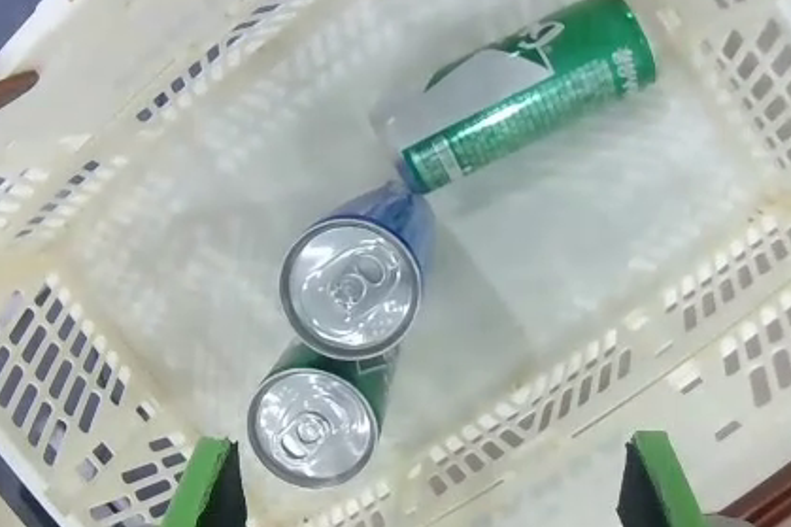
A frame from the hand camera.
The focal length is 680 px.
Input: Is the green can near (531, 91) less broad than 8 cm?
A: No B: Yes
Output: B: Yes
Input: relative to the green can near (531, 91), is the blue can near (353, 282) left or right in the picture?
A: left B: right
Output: A: left
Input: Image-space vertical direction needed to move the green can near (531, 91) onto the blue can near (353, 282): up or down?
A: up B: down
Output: B: down
